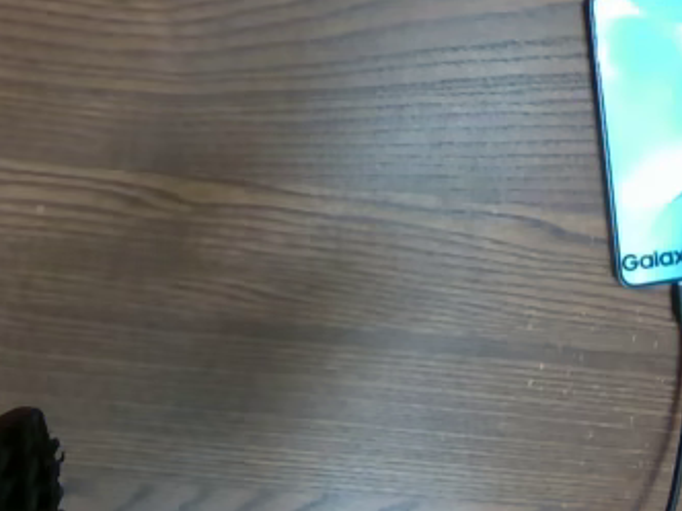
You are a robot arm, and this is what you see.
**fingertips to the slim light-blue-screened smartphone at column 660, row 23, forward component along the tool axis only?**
around 281 millimeters

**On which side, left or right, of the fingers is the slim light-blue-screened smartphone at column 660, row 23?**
right

